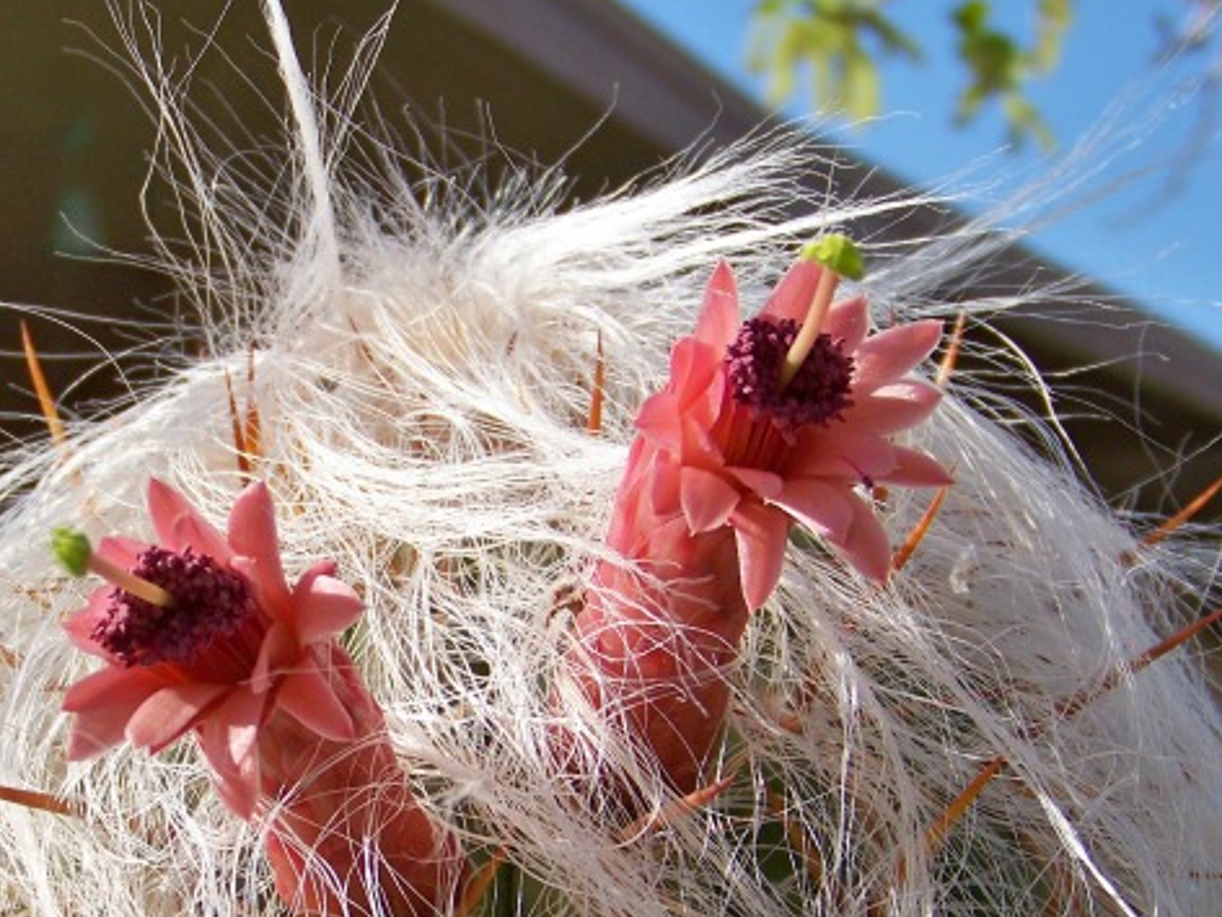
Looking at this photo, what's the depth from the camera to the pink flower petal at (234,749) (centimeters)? 20.6 centimeters
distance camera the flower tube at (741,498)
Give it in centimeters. 21.6 centimeters
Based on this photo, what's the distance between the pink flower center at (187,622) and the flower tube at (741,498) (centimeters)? 4.5 centimeters
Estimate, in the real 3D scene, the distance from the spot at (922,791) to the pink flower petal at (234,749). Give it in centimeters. 7.4 centimeters
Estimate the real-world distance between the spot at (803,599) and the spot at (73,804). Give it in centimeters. 7.0 centimeters
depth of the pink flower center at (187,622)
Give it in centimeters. 20.3 centimeters
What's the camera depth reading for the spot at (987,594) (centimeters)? 26.8 centimeters
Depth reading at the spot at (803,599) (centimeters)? 25.0 centimeters
